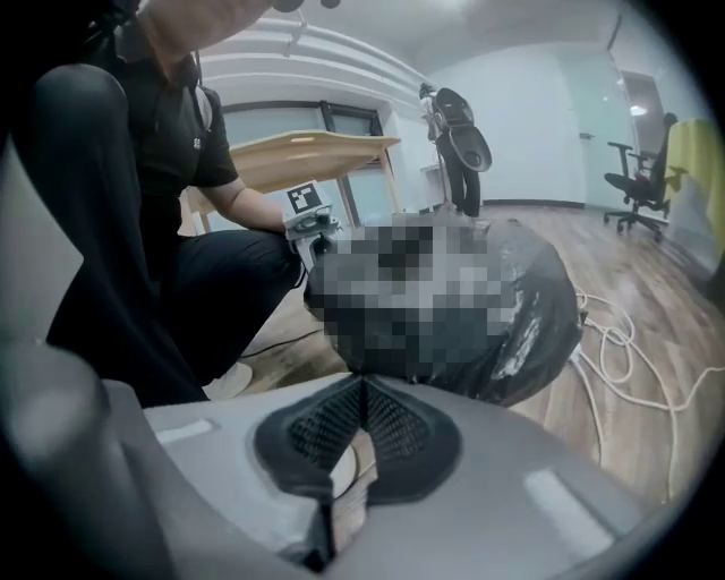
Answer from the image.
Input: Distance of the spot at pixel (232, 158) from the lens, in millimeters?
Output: 507 mm.
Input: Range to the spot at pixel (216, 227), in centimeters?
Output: 123.5 cm.
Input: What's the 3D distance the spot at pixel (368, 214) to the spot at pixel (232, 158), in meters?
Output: 1.965 m.
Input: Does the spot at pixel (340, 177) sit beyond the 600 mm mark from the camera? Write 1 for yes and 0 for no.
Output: 1
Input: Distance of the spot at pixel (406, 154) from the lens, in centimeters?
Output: 214.5 cm.
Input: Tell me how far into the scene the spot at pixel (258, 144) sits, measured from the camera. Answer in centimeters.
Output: 53.3 cm.
